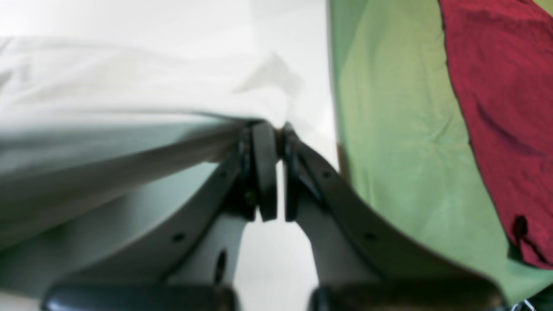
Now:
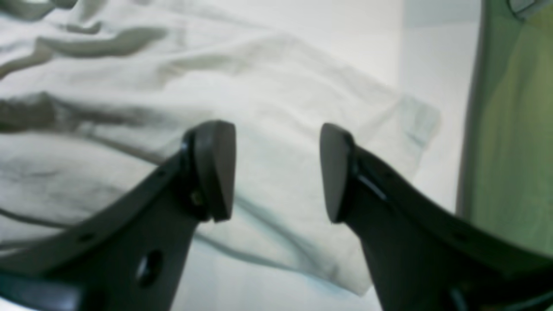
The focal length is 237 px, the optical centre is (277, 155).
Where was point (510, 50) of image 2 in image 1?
[359, 21]
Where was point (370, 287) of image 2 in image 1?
[272, 266]
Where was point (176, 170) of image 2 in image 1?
on the gripper
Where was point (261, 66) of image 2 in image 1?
[118, 82]
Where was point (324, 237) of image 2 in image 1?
hidden
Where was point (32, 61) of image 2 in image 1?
out of view
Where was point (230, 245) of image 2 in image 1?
hidden
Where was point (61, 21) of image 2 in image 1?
out of view
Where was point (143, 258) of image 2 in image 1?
on the gripper
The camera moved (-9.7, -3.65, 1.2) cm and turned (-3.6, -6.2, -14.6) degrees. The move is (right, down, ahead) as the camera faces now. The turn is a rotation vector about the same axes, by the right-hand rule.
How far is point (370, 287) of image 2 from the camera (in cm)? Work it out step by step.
In image 1: (272, 266)
Lens distortion: small
Without the rotation = (272, 266) rotated by (3.6, 6.2, 14.6) degrees = (272, 247)
Parallax in x = 272 - 370 = -98 px
Pixels from centre = 272 - 277 = -5 px
Depth = (focal length * move right - pixels from centre * move ahead) / parallax = (237 * (-9.7) - (-5) * 1.2) / (-98) = (-2298.9 - (-6)) / (-98) = -2292.9 / (-98) = 23.4 cm
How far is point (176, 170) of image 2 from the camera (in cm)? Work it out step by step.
In image 1: it moves with the camera, so can't triangulate
Depth by eye: about 8.3 cm
